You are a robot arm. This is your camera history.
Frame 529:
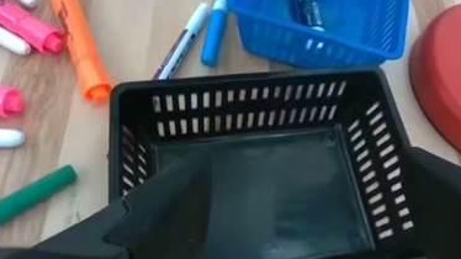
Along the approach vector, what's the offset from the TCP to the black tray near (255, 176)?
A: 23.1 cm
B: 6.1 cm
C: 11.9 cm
C

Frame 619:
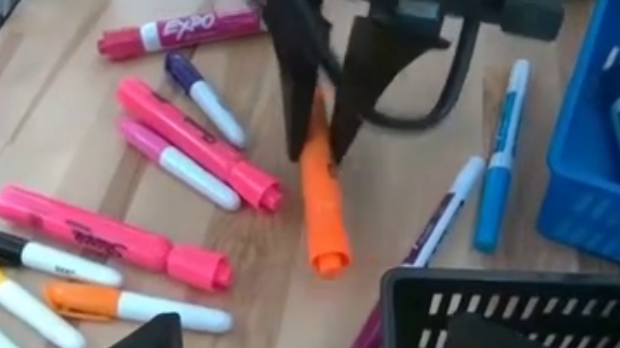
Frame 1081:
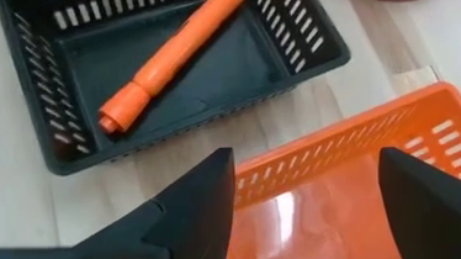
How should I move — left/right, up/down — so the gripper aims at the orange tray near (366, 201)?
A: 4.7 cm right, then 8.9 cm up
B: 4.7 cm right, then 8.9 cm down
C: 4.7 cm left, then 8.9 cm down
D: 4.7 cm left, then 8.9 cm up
B

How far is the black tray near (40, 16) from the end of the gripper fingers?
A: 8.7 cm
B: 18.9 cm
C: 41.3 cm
B

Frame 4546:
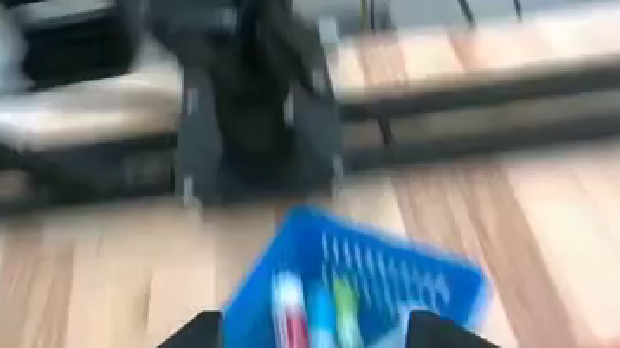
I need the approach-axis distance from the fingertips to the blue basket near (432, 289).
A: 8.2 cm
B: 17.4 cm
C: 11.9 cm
B

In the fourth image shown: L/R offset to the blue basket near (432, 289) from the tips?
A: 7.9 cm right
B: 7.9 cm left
A

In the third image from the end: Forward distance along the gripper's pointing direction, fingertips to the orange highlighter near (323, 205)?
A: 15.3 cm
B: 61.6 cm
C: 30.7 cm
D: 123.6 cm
A

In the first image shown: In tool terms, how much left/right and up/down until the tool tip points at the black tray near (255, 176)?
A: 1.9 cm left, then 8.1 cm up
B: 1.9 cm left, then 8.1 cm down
B

